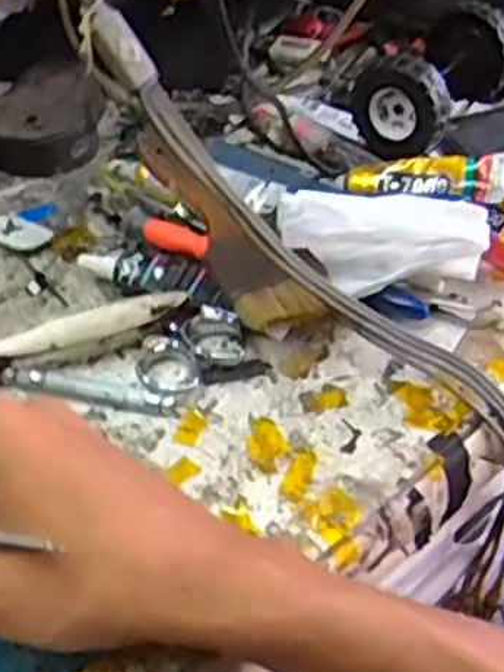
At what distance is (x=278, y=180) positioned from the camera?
0.481 metres

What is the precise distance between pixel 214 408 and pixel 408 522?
0.095m

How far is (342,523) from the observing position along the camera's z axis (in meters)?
0.323

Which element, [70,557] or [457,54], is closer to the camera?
[70,557]

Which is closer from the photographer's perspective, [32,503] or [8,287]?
[32,503]

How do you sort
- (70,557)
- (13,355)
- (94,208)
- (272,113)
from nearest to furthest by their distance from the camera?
1. (70,557)
2. (13,355)
3. (94,208)
4. (272,113)

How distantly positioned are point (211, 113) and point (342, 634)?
384 millimetres

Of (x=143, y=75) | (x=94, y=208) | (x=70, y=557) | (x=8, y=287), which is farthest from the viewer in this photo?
(x=94, y=208)

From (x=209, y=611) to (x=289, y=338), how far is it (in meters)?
0.166

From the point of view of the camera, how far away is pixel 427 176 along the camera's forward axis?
465mm

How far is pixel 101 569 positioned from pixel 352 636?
0.077m

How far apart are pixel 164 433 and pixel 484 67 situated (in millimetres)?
317

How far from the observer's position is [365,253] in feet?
1.318

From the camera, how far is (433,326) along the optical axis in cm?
40.3

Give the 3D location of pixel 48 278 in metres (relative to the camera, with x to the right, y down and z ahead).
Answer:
(-0.099, -0.027, 0.451)

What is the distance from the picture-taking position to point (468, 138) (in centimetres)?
52.1

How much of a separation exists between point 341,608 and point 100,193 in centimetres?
31.3

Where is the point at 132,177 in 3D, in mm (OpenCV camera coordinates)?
(-65, -85, 508)

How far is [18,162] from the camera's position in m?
0.538

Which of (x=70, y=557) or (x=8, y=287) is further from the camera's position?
(x=8, y=287)

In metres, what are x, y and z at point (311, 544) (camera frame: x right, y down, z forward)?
(0.022, 0.076, 0.316)

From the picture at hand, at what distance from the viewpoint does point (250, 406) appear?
1.229ft

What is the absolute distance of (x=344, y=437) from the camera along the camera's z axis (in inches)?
14.03
